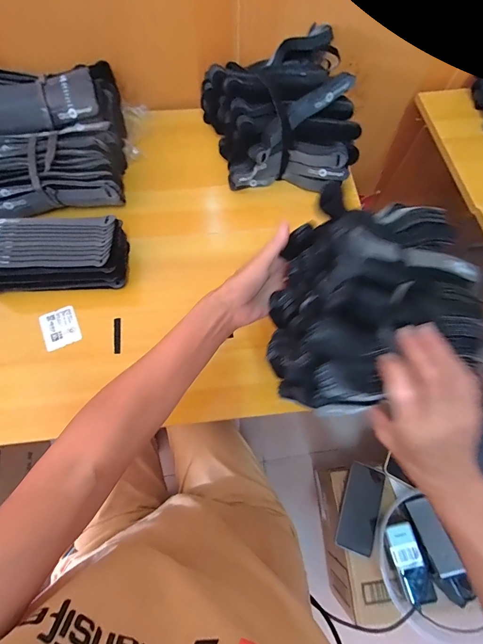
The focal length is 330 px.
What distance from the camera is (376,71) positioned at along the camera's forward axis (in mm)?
673

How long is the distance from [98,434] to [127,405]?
0.03 metres

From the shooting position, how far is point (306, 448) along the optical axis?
964mm

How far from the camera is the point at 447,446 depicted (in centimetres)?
26.8

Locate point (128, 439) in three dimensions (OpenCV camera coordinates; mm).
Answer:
(-102, 106, 300)

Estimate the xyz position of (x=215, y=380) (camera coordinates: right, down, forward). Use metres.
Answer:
(-0.039, 0.088, 0.504)

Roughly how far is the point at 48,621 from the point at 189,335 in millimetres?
228

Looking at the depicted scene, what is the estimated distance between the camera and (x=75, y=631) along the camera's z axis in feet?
0.64

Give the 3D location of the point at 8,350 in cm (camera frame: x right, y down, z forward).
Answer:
(-33.5, 4.0, 47.8)

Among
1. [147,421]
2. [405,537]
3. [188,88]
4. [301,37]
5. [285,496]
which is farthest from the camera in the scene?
[285,496]

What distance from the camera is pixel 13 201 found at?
0.49 meters

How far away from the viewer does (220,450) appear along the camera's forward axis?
1.676ft

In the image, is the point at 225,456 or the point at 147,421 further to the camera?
the point at 225,456

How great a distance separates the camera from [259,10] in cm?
53.1

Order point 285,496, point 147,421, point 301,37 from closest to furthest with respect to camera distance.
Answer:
point 147,421 → point 301,37 → point 285,496

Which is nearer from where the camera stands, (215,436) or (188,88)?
(215,436)

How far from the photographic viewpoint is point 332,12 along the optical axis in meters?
0.57

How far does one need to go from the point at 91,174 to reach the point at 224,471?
484mm

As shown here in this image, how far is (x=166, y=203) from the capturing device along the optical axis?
58.6 centimetres

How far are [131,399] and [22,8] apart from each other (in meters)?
1.03

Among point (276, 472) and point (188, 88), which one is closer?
point (188, 88)

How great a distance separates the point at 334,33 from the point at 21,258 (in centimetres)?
64.8

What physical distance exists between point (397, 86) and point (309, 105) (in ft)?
1.07
